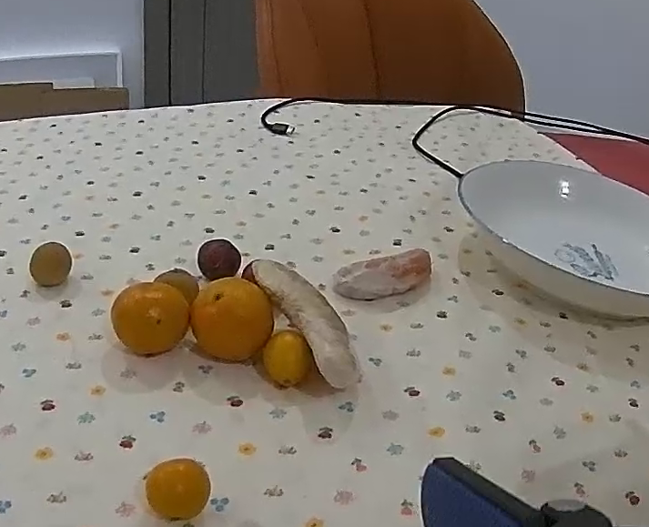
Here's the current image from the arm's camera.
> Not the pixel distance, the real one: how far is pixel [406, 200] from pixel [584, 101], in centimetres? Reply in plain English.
Taking depth into account, pixel [406, 200] and pixel [584, 101] are 108.0 cm apart.
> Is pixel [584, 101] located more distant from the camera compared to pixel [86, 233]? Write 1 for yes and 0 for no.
1
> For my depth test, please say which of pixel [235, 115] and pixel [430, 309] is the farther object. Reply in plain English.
Of pixel [235, 115] and pixel [430, 309], the one with the larger depth is pixel [235, 115].
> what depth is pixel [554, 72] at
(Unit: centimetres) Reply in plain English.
The distance from the camera to pixel [554, 72] comes out to 151.3 cm.
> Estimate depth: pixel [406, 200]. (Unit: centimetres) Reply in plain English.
The range from the camera to pixel [406, 200] is 53.9 cm.
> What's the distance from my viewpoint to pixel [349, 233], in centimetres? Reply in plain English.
Seen from the camera, pixel [349, 233] lies at a depth of 48.1 cm.
